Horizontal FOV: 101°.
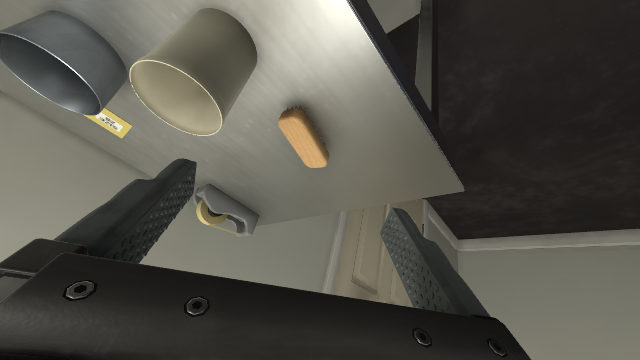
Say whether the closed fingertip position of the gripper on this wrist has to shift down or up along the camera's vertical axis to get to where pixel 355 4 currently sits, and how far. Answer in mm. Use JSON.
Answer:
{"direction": "up", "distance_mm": 168}

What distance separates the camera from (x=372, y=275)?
1.241m

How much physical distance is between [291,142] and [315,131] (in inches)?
1.36

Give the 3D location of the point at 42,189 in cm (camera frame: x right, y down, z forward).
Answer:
(-51.3, 1.8, 48.9)

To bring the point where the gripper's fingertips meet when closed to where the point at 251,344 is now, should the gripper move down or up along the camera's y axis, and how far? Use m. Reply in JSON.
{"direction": "down", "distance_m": 0.019}

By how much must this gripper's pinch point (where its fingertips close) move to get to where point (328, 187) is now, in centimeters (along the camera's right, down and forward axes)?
(2.9, 0.2, 32.4)

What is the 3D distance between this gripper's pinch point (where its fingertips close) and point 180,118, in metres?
0.194

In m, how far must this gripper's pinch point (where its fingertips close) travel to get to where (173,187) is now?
0.063

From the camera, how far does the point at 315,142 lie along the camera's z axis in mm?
336

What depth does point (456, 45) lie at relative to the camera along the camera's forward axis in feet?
3.392

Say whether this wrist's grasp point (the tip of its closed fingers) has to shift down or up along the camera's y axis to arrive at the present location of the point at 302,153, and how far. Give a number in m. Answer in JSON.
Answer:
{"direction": "up", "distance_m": 0.048}

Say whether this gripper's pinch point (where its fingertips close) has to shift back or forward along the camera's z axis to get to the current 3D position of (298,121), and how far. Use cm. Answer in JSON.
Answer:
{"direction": "forward", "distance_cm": 15.8}

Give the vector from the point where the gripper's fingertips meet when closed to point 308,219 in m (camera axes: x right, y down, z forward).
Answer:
(-0.030, 0.137, 0.842)

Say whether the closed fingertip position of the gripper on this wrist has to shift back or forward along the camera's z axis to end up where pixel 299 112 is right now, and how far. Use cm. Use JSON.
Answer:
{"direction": "forward", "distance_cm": 16.1}

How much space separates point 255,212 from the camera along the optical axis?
65.0 centimetres

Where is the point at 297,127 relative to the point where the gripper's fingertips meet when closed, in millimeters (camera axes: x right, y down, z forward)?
(-14, -75, 166)

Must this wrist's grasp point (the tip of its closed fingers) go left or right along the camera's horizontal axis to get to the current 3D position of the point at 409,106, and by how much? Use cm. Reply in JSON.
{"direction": "right", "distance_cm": 11.4}

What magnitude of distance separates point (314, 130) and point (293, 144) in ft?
0.111

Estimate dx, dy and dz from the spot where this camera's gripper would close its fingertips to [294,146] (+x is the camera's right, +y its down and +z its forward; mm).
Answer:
(-20, -56, 197)

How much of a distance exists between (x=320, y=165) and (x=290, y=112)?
8.9cm
